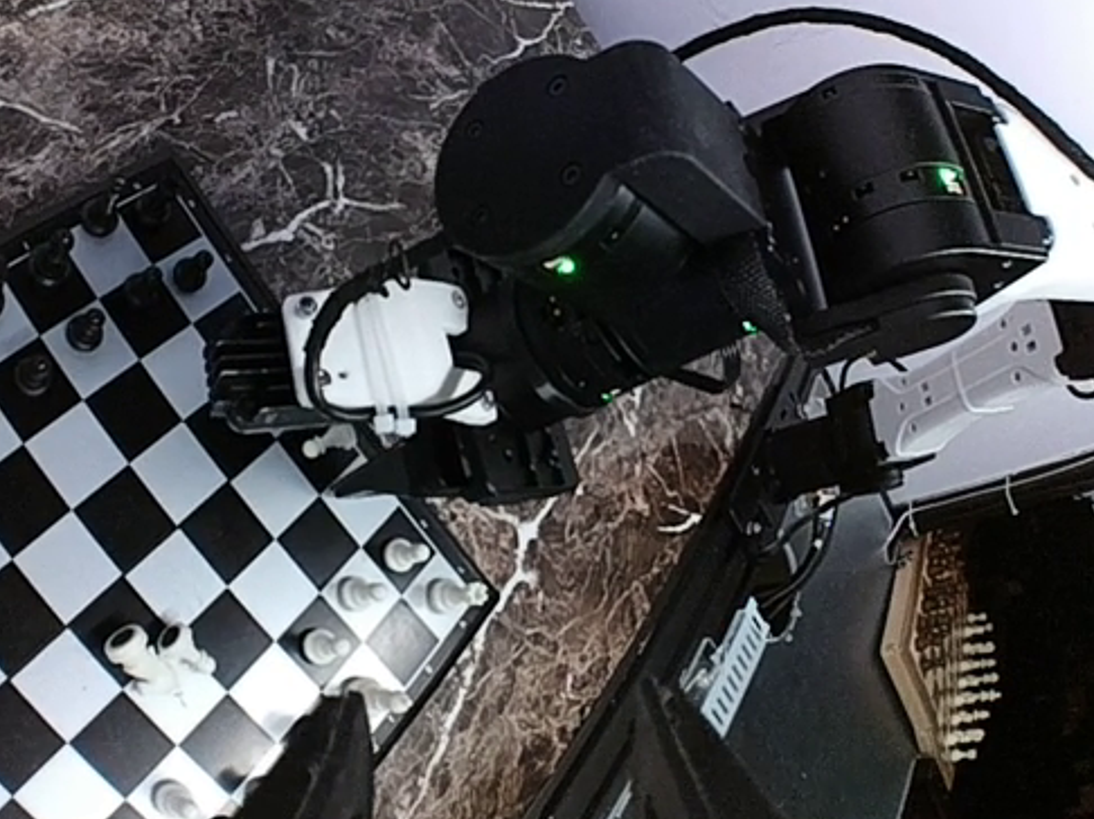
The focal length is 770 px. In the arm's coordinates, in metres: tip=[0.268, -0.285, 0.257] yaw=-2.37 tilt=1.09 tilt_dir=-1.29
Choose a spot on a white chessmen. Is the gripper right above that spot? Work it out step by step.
White chessmen: at (406, 554)
Spot straight below the gripper: (92, 675)
Error right in the image: about 0.140 m
Error up in the image: about 0.070 m
Image right, in the arm's axes = (cos(yaw), sin(yaw)) = (cos(-2.37), sin(-2.37)) = (-0.717, -0.697)
Image up, in the arm's axes = (-sin(yaw), cos(yaw)) = (0.697, -0.717)
Move = error right * image right + error up * image up = 0.140 * (-0.717, -0.697) + 0.070 * (0.697, -0.717) = (-0.052, -0.148) m
New position = tip + move = (0.268, -0.285) + (-0.052, -0.148) = (0.216, -0.433) m
Distance to move = sqrt((-0.052)^2 + (-0.148)^2) = 0.157 m
Lined up (within 0.02 m)? 0.157 >= 0.02, so no
